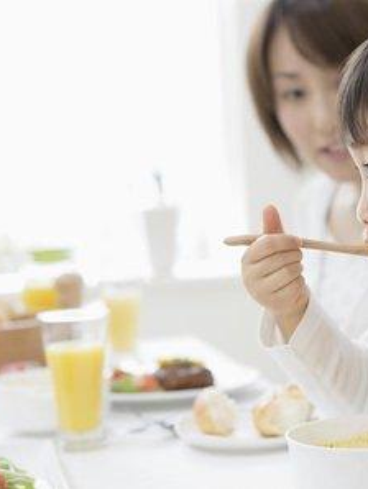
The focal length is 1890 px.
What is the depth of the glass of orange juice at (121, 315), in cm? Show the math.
Endpoints: (117, 285), (127, 354)
Physical span ~ 8.4 cm
Span in the image = sqrt((127 - 117)**2 + (354 - 285)**2) = 70 px
Depth = focal length * physical span / span in the image = 1890 * 8.4 / 70 = 226.8 cm
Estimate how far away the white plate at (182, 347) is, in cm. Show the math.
Endpoints: (109, 392), (261, 379)
Physical span ~ 16.3 cm
Span in the image = sqrt((261 - 109)**2 + (392 - 379)**2) = 153 px
Depth = focal length * physical span / span in the image = 1890 * 16.3 / 153 = 201.4 cm
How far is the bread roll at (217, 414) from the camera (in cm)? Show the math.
Endpoints: (214, 387), (214, 436)
Physical span ~ 4.2 cm
Span in the image = 436 - 387 = 49 px
Depth = focal length * physical span / span in the image = 1890 * 4.2 / 49 = 162.0 cm
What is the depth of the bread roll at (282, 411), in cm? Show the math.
Endpoints: (254, 428), (306, 396)
Physical span ~ 5.2 cm
Span in the image = sqrt((306 - 254)**2 + (428 - 396)**2) = 61 px
Depth = focal length * physical span / span in the image = 1890 * 5.2 / 61 = 161.1 cm
